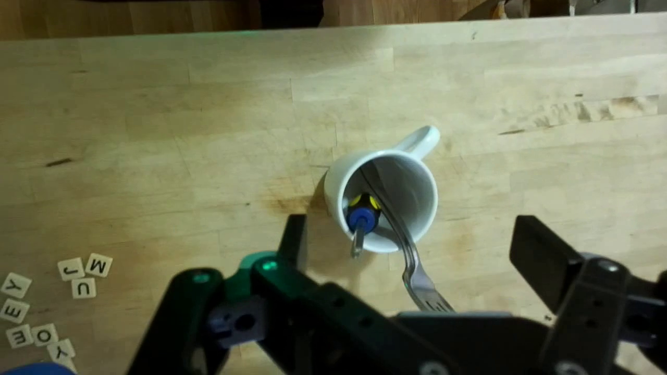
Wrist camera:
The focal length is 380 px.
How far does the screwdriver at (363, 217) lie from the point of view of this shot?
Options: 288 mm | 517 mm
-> 288 mm
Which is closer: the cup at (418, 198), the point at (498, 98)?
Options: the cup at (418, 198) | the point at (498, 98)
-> the cup at (418, 198)
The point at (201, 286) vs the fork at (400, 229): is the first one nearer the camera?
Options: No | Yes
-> Yes
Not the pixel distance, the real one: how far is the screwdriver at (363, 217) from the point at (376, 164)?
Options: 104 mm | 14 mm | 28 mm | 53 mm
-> 104 mm
